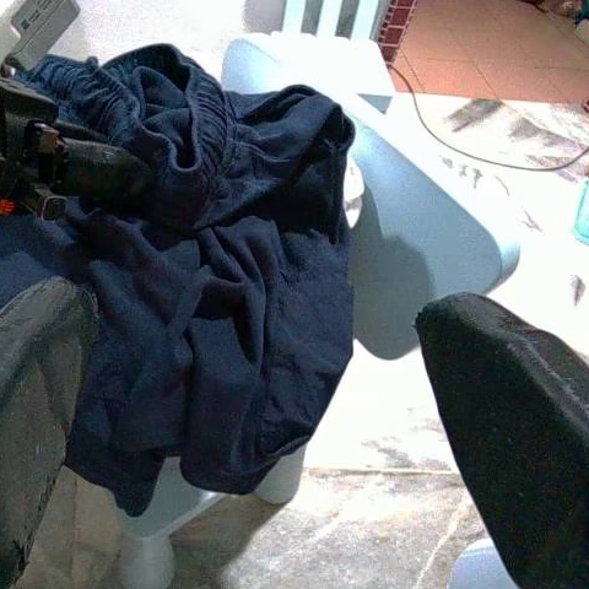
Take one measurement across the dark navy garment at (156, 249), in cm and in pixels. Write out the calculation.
True span ~ 30.0 cm
Edges: (155, 480), (158, 46)
Span in pixels = sqrt((158 - 155)**2 + (480 - 46)**2) = 434 px
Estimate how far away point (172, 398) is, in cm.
27.9
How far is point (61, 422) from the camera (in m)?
0.09
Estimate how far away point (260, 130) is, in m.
0.33
